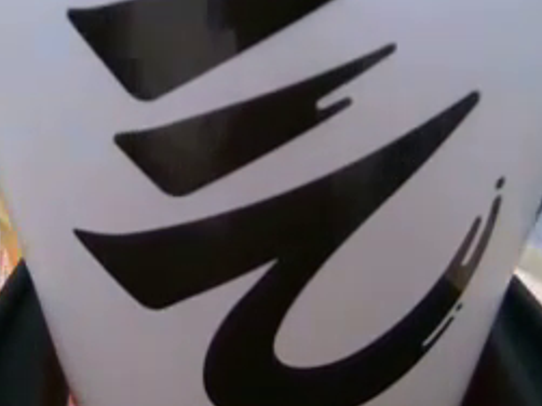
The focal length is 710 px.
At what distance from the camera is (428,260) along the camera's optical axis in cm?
7.4

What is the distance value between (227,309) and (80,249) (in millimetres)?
17

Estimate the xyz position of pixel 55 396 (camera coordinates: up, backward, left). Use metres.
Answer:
(-0.027, -0.095, 0.030)

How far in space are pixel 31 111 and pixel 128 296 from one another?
21 mm

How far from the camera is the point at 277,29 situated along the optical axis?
0.06m

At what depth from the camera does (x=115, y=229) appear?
0.07 metres

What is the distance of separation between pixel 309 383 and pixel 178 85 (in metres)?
0.04

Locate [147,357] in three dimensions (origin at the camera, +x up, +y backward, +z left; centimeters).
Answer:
(-1.7, -7.8, 1.4)

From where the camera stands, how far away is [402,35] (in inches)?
2.46

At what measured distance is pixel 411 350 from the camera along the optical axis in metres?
0.08

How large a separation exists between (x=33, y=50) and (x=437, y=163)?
0.04 meters

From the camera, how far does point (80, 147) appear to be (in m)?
0.07

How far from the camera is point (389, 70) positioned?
0.209ft

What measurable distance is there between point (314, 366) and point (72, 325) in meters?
0.03

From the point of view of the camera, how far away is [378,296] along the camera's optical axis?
0.07 m

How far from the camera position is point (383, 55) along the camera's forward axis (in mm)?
63

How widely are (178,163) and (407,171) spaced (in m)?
0.02

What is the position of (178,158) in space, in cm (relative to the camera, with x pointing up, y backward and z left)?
(0.4, -6.5, 0.9)
